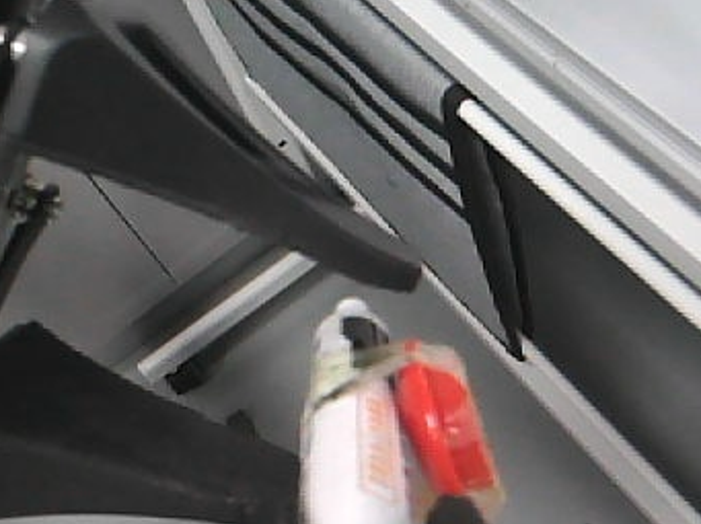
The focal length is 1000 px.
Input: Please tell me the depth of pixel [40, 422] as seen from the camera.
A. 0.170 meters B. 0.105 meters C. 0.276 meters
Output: A
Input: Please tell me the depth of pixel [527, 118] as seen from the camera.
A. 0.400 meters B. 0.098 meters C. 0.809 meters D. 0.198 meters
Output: A
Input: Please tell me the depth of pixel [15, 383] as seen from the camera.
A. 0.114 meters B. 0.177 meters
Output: B
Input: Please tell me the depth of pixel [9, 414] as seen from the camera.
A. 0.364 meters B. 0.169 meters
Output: B
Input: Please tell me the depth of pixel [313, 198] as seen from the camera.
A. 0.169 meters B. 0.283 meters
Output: A
